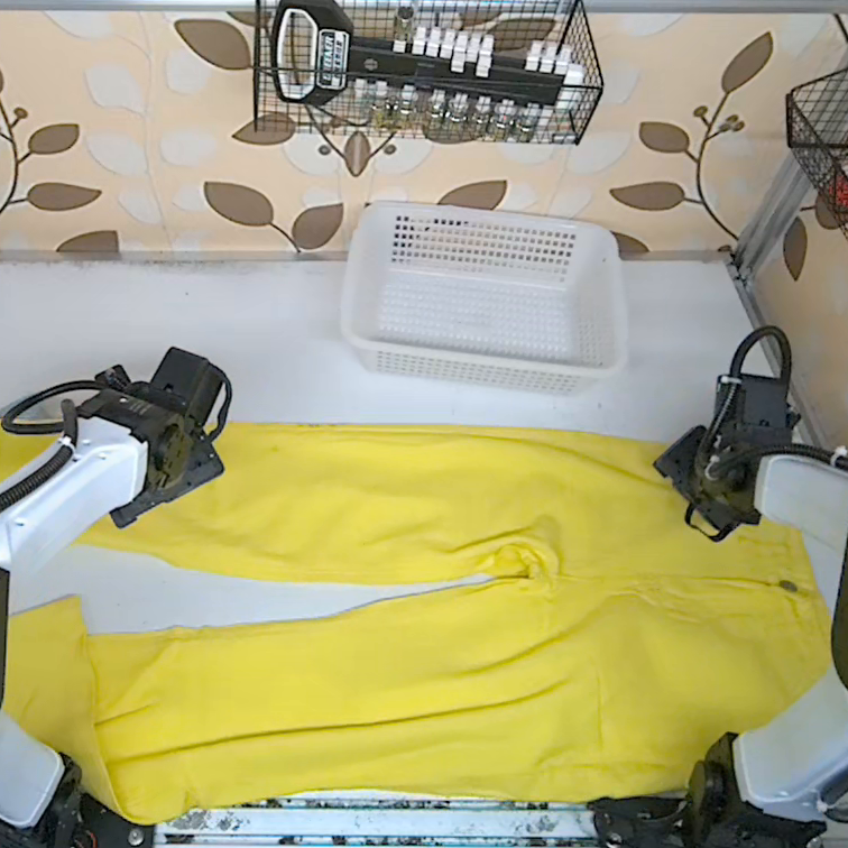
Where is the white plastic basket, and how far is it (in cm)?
(460, 295), 118.2 cm
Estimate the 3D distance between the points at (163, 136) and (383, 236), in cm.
33.3
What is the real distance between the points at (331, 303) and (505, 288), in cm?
29.4
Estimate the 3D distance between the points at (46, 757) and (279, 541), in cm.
36.2
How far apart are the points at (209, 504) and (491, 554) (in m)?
0.330
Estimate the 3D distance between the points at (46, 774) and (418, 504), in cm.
49.6
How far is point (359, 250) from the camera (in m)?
1.107
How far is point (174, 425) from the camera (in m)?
0.671
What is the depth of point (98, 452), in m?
0.595
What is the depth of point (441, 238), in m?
1.167
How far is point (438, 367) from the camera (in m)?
1.033
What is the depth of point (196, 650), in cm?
85.7
